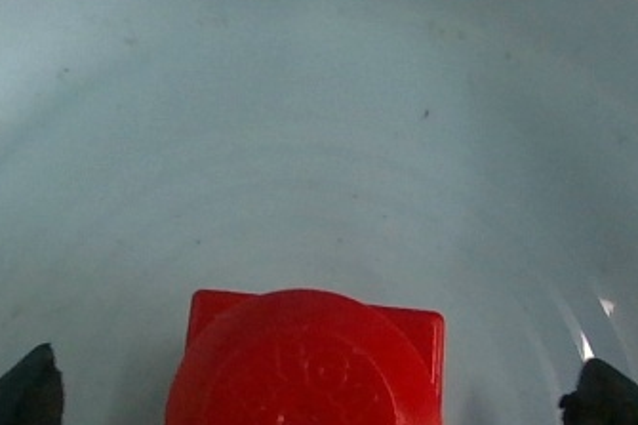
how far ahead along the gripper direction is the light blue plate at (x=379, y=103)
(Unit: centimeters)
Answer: 5.4 cm
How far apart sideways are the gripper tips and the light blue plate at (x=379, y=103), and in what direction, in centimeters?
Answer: right 1.6 cm
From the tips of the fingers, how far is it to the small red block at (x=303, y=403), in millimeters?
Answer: 23 mm
